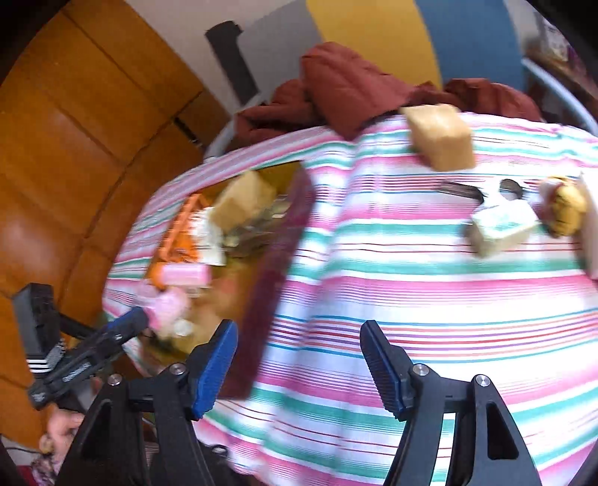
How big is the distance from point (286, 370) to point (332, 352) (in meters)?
0.055

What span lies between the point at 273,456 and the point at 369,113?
44.9 centimetres

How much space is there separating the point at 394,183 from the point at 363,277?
12.5 centimetres

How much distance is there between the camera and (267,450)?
0.516 feet

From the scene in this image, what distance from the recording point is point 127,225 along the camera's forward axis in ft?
2.631

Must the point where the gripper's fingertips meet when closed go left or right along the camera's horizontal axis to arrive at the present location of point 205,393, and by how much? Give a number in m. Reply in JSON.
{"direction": "left", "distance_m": 0.034}

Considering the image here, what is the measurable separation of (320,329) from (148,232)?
24.87 inches

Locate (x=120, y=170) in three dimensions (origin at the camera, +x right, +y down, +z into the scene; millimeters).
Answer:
(-790, -407, 741)

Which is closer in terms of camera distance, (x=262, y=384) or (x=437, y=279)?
(x=437, y=279)

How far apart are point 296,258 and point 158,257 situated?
0.841 ft

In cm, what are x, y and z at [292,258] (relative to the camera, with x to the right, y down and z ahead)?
(-0.5, -0.4, 23.8)

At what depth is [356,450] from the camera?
0.130m

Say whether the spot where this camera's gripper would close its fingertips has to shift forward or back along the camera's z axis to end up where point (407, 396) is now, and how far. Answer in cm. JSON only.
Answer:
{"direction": "back", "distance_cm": 6.7}

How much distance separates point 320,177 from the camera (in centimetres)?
30.5

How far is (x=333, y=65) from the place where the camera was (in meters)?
0.287

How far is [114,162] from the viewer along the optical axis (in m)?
0.709

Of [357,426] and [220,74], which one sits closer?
[357,426]

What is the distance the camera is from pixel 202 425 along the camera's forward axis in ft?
0.666

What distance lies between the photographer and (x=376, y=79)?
0.953 feet

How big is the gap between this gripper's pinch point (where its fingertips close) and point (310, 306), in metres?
0.097

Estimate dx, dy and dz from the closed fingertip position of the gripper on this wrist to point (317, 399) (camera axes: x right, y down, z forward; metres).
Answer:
(0.015, 0.077, 0.036)

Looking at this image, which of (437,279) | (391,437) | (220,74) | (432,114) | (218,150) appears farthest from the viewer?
(220,74)

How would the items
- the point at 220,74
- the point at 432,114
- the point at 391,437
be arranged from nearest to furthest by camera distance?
the point at 391,437 < the point at 432,114 < the point at 220,74

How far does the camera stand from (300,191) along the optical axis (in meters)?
0.237

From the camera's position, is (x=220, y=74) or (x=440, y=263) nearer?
(x=440, y=263)

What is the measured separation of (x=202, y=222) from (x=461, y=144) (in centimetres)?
34.5

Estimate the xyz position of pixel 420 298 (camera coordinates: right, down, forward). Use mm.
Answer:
(104, 31, 174)
